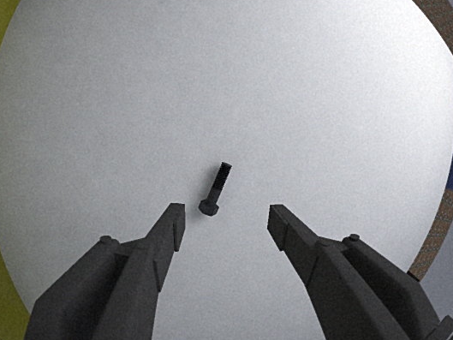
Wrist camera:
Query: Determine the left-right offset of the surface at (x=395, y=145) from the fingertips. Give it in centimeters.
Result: 28.0 centimeters to the right
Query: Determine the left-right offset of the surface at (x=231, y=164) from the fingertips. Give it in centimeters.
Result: 1.2 centimeters to the right
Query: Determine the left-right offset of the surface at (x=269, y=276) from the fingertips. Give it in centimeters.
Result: 7.3 centimeters to the right
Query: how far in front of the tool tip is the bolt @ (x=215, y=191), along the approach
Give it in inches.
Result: ~3.3 inches
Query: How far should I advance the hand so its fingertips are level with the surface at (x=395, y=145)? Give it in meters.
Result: ~0.099 meters
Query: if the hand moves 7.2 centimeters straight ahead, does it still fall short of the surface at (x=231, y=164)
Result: yep
